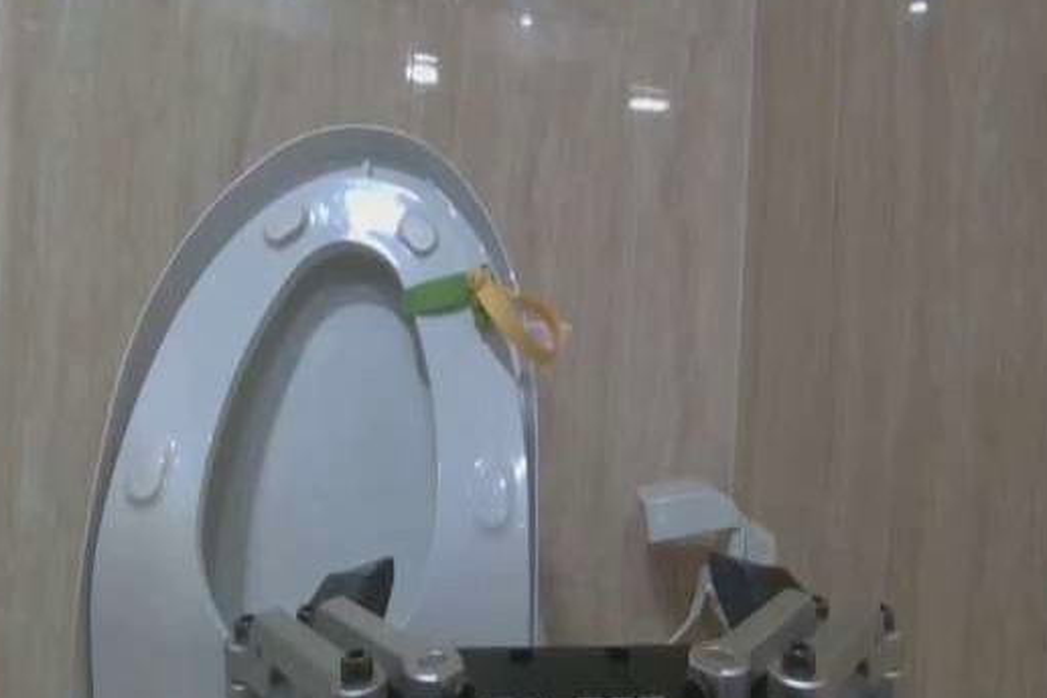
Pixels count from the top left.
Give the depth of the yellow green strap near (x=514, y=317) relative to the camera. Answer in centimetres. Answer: Around 57.8 centimetres.
